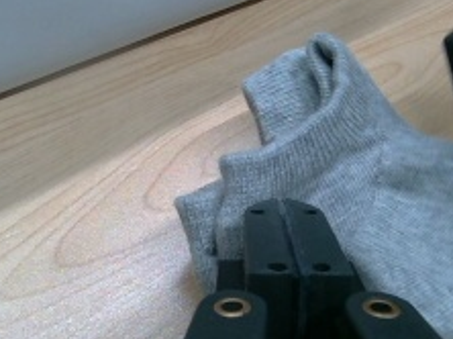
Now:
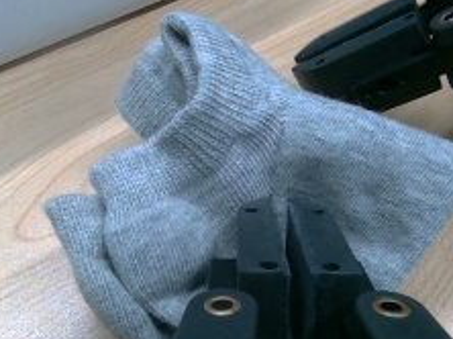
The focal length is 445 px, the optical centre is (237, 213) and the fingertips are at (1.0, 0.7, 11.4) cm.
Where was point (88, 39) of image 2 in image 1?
[195, 29]
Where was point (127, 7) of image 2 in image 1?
[228, 1]
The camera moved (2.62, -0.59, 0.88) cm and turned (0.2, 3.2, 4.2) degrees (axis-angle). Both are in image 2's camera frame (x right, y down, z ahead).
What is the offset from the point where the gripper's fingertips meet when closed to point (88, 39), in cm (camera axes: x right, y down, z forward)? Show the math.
Match in image 1: (195, 29)
Lens distortion: small
With the camera's turn undone = (195, 29) rotated by (-0.2, -3.2, -4.2) degrees = (156, 34)
Shift in x = 156 - 88 = 68 px
Pixels from centre = 156 - 237 = -81 px
Depth = (focal length · move right - pixels from centre · move ahead) / shift = (445 · 2.62 - (-81) · 0.88) / 68 = (1165.9 - (-71.28)) / 68 = 1237.18 / 68 = 18.2 cm
Right of the camera = (x - centre x) · depth / focal length = (88 - 237) · 18.2 / 445 = -6.1 cm
Down from the camera = (y - centre y) · depth / focal length = (39 - 213) · 18.2 / 445 = -7.1 cm
From the fingertips = (right, down, depth) - fingertips = (-6.1, -7.1, 18.2) - (1.0, 0.7, 11.4) = (-7.1, -7.8, 6.8) cm
If I closed now, would that point be between the fingertips? no
